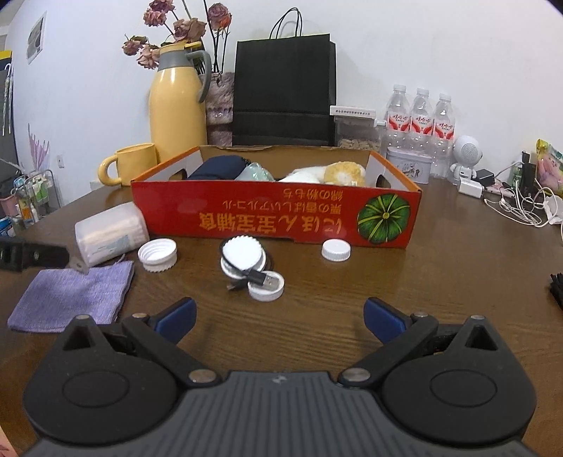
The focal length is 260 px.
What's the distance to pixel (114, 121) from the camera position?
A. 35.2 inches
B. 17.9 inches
A
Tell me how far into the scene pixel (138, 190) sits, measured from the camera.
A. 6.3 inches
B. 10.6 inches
B
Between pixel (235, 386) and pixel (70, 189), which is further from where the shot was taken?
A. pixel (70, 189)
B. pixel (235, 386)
A
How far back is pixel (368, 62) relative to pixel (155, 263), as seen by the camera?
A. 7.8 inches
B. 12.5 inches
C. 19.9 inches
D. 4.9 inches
B
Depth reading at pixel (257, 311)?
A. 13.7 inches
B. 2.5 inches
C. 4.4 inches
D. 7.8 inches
D
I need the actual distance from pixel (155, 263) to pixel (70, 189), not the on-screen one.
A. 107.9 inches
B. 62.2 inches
B
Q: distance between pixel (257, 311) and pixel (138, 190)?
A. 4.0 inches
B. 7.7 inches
B
